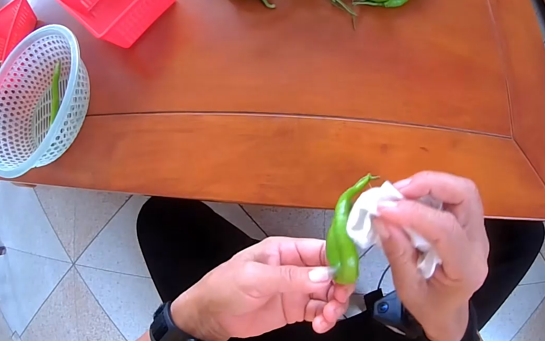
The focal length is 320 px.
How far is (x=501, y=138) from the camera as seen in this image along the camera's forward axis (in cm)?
27.6

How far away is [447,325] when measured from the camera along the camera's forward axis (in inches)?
7.77

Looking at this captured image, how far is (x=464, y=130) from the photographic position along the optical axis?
282 millimetres

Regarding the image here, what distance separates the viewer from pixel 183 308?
0.770ft

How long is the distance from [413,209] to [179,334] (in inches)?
7.93

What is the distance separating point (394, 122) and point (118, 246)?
2.853ft

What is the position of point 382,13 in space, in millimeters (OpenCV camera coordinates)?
(121, -177, 316)

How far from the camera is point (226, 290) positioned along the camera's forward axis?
21.1cm

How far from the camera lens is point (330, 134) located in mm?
296

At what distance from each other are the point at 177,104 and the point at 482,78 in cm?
33.2

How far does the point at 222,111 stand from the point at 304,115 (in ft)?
0.266

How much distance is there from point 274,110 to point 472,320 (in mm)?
269

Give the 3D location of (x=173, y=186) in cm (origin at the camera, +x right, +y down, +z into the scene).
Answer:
(-9.8, 1.6, 30.8)

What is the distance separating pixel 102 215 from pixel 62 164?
64.5 centimetres

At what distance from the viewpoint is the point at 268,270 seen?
21.2 cm

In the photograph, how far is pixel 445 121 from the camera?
0.287 m

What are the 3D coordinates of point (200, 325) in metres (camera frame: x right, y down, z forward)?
(-0.059, 0.122, 0.231)

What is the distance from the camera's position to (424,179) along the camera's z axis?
6.72 inches
